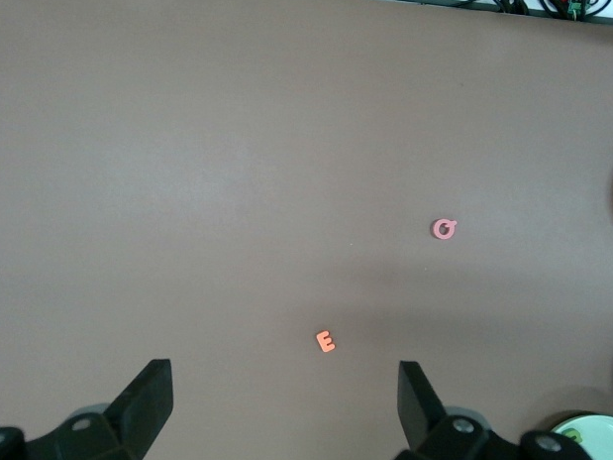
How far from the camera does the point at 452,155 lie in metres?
0.616

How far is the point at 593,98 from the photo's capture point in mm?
615

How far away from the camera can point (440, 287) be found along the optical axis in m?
0.619

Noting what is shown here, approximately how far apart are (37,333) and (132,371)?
0.543 ft

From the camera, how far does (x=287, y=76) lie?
61.2 cm

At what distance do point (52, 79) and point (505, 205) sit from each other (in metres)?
0.751

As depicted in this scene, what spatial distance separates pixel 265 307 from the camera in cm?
61.9

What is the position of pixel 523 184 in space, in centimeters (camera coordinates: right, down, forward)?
(35.1, -7.3, 61.7)

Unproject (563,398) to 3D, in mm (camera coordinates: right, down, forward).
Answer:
(427, 279, 623)

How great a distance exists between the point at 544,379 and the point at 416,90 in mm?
517

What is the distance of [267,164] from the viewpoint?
2.016 feet

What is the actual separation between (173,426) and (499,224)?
2.059ft

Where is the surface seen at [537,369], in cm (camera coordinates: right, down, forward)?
(38.1, 23.0, 62.2)

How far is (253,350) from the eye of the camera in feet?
2.037

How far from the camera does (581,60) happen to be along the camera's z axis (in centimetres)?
61.4

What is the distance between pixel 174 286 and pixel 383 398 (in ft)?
1.269

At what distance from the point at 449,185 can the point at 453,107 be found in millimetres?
125

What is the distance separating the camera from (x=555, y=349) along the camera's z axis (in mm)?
622
